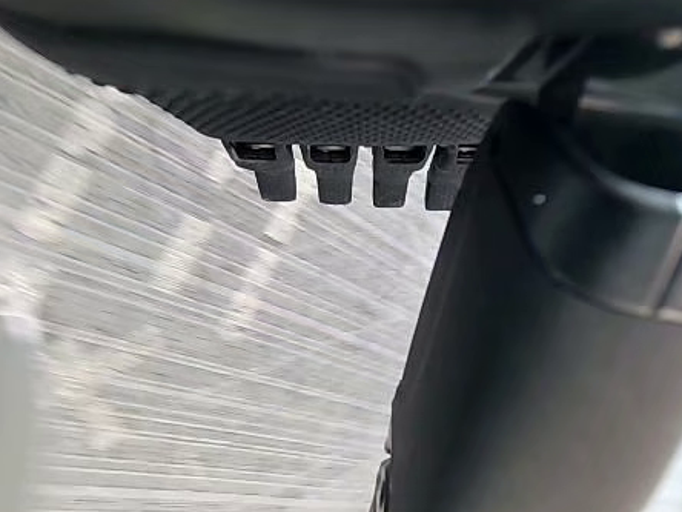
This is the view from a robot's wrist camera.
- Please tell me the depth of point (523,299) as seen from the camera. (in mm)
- about 47 millimetres
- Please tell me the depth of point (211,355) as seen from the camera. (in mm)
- about 680 millimetres
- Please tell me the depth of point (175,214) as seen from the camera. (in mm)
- about 621 millimetres
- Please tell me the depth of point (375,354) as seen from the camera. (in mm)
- about 876 millimetres
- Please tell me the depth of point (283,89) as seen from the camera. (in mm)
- about 58 millimetres
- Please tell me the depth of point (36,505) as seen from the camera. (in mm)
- about 569 millimetres
